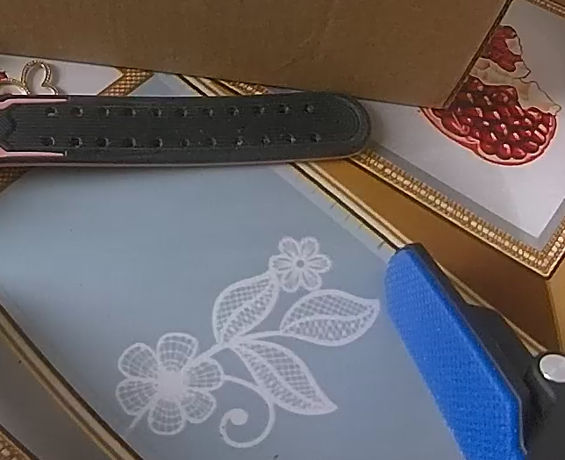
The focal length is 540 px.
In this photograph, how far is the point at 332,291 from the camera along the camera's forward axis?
0.212 meters

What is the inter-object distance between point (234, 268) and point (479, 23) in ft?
0.449

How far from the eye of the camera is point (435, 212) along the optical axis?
231 millimetres

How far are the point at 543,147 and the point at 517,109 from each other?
0.96 inches

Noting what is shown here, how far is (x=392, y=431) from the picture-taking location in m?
0.194

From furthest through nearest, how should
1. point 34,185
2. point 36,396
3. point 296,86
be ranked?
point 296,86 > point 34,185 > point 36,396

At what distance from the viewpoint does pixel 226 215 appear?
216 millimetres

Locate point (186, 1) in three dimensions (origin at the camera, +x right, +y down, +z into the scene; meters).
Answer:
(-0.035, -0.086, 0.189)

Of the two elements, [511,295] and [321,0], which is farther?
[511,295]

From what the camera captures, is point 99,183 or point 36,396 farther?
point 99,183

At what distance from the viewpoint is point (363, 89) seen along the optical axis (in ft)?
0.787

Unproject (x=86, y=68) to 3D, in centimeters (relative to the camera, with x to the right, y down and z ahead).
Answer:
(-9.0, -7.3, 22.8)

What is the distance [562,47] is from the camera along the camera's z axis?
0.276 m

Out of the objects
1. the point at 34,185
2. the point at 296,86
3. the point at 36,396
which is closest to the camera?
the point at 36,396

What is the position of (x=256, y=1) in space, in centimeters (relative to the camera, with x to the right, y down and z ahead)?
(-0.8, -8.5, 19.0)

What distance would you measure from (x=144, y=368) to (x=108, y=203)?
6.8 cm

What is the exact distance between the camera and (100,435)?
177mm

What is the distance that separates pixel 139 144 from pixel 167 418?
0.102 m

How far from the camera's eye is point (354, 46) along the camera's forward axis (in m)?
0.212

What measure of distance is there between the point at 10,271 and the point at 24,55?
0.105 metres

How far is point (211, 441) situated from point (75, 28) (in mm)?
174

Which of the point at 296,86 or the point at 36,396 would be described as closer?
the point at 36,396

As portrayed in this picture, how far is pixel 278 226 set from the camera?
0.218 metres
